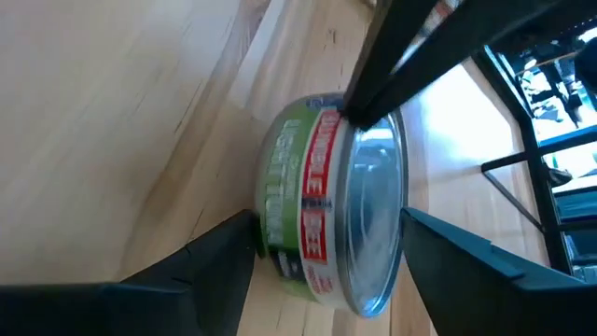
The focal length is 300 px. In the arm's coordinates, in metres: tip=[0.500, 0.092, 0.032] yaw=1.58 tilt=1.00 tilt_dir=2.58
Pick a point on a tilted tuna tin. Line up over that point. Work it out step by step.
Tilted tuna tin: pixel (331, 205)
Going straight down, the gripper lands at: (334, 219)
Gap right in the picture ≈ -0.020 m
Gap up in the picture ≈ -0.003 m
Picture right, in the arm's axes = (cos(yaw), sin(yaw)) = (cos(1.58), sin(1.58)) = (-0.009, 1.000)
Picture up, in the arm's axes = (-sin(yaw), cos(yaw)) = (-1.000, -0.009)
Move = gap right * picture right + gap up * picture up = -0.020 * (-0.009, 1.000) + (-0.003) * (-1.000, -0.009) = (0.003, -0.020) m
New position = tip + move = (0.500, 0.092) + (0.003, -0.020) = (0.503, 0.072) m
Distance to move = sqrt(0.003^2 + (-0.020)^2) = 0.02022 m
Lined up already (within 0.02 m)? 0.02022 >= 0.02, so no
